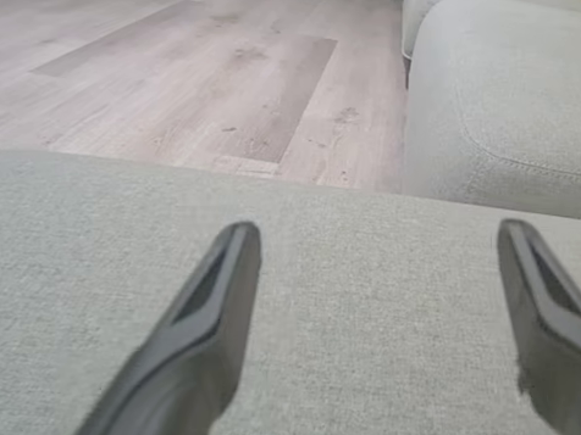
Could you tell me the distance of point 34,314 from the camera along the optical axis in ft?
0.921

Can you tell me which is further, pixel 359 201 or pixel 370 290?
pixel 359 201

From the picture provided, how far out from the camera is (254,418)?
0.231 meters

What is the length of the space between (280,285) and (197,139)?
109.6 centimetres

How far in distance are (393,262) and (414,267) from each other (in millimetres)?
12

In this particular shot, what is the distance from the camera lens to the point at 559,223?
1.344ft

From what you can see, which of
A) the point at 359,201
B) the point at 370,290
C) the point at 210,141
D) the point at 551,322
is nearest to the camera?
the point at 551,322

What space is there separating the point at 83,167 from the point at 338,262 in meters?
0.205

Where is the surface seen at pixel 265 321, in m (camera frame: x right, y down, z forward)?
(-0.011, 0.047, 0.279)

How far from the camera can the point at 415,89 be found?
3.656ft

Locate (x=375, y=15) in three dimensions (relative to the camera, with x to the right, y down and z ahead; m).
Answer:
(0.409, -0.981, 2.823)

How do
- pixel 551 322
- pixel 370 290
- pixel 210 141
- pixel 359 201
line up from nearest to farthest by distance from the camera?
pixel 551 322 → pixel 370 290 → pixel 359 201 → pixel 210 141

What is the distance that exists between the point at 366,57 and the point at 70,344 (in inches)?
78.49

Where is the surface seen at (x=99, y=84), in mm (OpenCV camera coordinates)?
(-486, -345, 1606)

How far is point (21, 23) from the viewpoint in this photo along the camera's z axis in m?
2.028

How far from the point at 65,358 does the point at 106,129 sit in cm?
118.0

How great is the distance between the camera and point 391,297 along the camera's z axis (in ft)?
0.980

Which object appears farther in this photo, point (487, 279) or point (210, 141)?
point (210, 141)

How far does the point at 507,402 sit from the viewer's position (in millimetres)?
239

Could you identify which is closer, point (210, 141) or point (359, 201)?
point (359, 201)

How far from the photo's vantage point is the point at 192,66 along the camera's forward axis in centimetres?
182.0

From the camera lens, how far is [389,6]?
3.107 meters

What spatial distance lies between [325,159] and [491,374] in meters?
1.098
